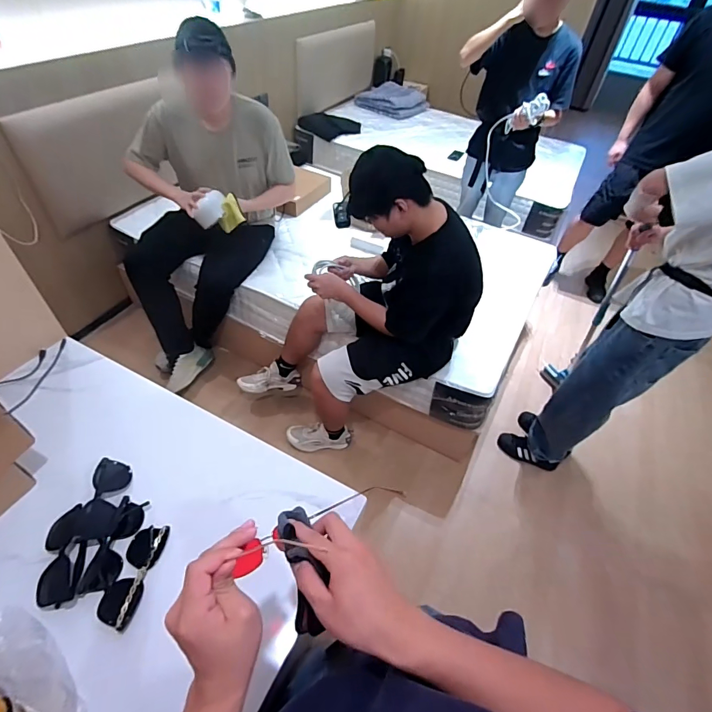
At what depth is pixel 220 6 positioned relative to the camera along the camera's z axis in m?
2.110

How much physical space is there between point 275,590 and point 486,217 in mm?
2337

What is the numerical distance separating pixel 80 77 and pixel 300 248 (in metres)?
1.077

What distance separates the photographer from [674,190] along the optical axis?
86.8 centimetres

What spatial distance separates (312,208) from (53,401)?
64.74 inches

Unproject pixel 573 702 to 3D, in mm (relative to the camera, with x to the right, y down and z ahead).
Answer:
(189, 301, 346)

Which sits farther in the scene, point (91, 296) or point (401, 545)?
point (91, 296)

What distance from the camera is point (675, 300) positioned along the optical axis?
1056mm

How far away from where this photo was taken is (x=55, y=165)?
163.8 cm

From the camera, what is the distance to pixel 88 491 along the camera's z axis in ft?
2.231

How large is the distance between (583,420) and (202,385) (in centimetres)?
165.8

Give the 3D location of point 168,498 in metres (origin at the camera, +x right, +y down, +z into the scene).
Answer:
(-0.329, 0.249, 0.700)

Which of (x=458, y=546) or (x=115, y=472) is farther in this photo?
(x=458, y=546)

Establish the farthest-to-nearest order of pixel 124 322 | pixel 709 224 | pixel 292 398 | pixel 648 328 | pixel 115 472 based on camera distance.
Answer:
pixel 124 322 → pixel 292 398 → pixel 648 328 → pixel 709 224 → pixel 115 472

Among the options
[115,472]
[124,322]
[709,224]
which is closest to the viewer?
[115,472]

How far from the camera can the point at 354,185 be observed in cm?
114.9

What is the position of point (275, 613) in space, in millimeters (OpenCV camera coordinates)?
(-120, 384, 595)

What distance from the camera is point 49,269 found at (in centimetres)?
178.5

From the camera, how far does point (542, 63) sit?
176.8cm

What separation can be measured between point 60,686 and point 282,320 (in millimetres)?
1402

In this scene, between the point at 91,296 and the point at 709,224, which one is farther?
the point at 91,296

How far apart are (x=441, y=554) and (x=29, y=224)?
6.892ft

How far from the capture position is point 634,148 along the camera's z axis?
2.049 meters
